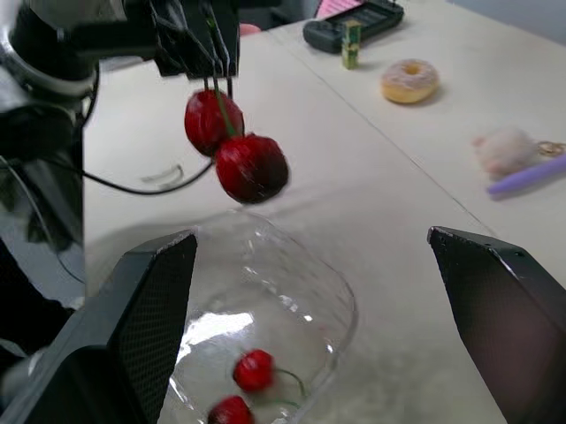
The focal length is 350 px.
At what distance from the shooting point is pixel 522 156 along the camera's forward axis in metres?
0.367

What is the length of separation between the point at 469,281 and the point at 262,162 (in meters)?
0.077

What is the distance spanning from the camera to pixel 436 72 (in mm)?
493

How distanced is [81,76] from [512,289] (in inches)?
12.93

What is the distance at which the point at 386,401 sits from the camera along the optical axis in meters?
0.244

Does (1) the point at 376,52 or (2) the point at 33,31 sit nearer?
(2) the point at 33,31

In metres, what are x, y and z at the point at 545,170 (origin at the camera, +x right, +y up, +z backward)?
(0.277, 0.046, -0.363)

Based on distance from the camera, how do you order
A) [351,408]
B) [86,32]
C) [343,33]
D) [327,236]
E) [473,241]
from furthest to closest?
[343,33], [327,236], [351,408], [86,32], [473,241]

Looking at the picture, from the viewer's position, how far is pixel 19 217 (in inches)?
41.11

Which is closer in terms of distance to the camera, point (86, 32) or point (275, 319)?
point (86, 32)

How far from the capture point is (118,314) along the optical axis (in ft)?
0.195

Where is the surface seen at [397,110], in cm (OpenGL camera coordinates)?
(15.9, 14.3, -48.4)

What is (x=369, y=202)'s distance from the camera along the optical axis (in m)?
0.375

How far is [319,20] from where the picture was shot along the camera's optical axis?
641 mm

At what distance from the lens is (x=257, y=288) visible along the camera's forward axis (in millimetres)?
317

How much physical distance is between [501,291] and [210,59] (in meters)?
0.099

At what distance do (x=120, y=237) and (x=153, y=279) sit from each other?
349mm

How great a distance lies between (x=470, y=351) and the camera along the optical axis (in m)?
0.081

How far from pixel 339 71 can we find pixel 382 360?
0.473 meters

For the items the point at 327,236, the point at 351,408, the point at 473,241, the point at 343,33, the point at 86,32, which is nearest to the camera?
the point at 473,241

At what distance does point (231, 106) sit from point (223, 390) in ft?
0.697

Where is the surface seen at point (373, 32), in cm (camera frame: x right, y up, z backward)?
(16.7, 33.7, -64.1)

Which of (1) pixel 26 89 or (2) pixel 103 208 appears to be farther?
(2) pixel 103 208
